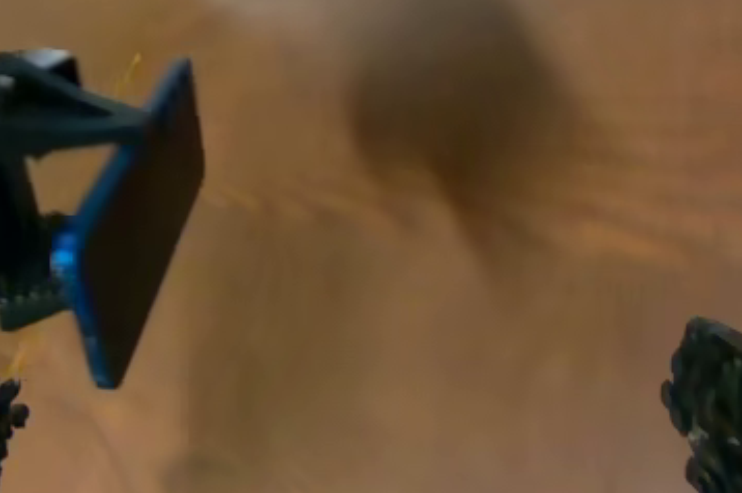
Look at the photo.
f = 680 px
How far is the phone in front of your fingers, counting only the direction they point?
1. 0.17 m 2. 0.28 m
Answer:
1.
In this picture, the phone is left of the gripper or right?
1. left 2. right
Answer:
1.
